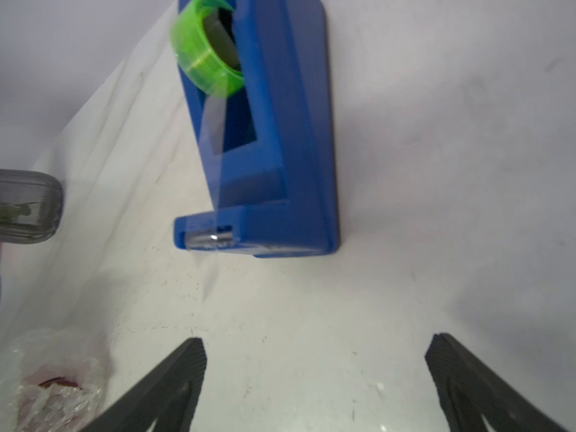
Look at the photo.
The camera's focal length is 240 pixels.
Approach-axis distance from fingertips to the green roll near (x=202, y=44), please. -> Something like 2.3 inches.
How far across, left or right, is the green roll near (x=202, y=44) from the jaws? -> From here, 1.9 inches to the left.
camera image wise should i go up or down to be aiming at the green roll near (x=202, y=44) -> I'd say up.
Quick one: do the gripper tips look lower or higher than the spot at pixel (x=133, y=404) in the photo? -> In the photo, the gripper tips appear higher than the spot at pixel (x=133, y=404).
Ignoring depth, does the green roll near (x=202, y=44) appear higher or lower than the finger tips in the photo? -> The green roll near (x=202, y=44) is higher in the photo.
